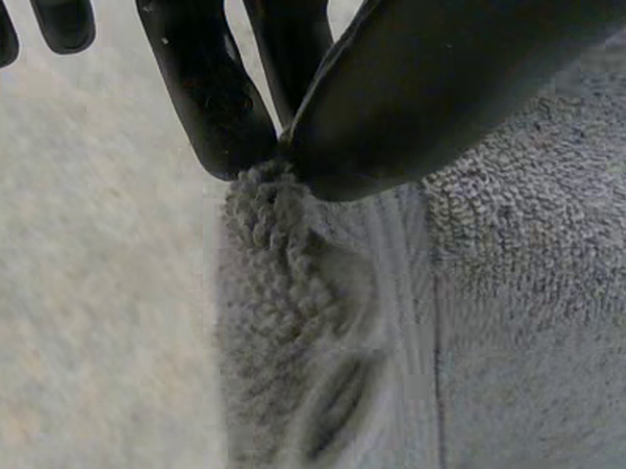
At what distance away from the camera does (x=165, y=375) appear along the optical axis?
2.060ft

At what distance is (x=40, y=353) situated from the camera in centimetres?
57.4

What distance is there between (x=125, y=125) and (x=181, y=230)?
0.405ft

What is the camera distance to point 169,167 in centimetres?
63.7

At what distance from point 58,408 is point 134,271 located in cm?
15.1

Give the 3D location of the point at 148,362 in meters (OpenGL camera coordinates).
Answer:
(-0.168, -0.131, -0.620)

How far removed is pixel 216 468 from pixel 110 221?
0.925 feet

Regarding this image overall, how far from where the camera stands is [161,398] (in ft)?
2.048

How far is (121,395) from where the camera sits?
1.990 ft

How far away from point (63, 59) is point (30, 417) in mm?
353

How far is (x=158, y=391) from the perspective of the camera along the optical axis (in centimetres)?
62.3

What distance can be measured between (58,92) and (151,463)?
387mm

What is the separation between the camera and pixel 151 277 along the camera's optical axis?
0.625 metres

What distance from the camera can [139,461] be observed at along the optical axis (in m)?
0.612

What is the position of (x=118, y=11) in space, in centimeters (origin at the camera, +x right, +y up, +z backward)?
(-20.1, 23.1, -62.0)

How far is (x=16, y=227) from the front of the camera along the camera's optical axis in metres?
0.568

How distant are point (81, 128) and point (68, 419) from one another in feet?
0.945

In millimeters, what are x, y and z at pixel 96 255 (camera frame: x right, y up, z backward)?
(-217, -21, -601)
